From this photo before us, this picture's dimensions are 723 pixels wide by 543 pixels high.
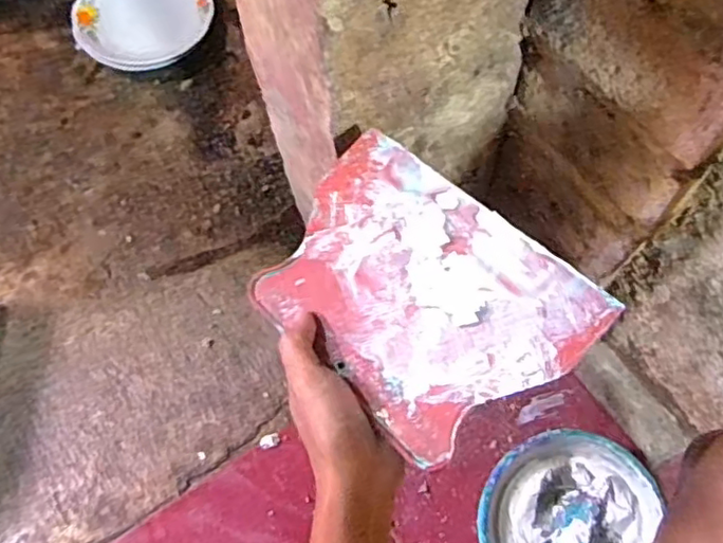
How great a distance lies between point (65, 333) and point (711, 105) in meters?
0.788

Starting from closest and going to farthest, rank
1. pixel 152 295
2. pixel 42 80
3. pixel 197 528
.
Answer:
pixel 197 528, pixel 152 295, pixel 42 80

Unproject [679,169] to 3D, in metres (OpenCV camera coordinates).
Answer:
(0.233, -0.074, 0.461)

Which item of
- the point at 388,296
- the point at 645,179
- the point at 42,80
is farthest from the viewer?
the point at 42,80

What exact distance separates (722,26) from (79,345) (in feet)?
2.588

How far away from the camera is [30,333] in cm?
88.6

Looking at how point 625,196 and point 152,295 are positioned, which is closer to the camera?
point 625,196

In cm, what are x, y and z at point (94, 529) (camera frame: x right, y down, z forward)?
(-29.7, 29.2, 76.4)

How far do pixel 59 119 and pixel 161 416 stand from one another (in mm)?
522

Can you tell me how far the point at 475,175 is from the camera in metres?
0.710

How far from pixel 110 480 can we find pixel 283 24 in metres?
0.577

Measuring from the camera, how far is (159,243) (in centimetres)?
95.7

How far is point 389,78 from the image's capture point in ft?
1.545

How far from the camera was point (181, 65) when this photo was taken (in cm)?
111.1

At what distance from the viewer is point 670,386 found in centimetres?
73.6

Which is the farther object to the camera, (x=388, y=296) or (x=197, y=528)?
(x=197, y=528)

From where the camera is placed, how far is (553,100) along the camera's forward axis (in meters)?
0.550

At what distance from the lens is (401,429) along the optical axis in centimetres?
37.3

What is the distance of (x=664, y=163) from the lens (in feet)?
1.551

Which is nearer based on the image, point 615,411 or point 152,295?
point 615,411

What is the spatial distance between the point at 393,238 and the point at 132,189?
68.4 centimetres

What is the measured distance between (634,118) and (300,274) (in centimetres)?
26.7

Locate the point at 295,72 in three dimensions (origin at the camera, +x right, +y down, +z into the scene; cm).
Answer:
(-4.5, -14.3, 48.9)
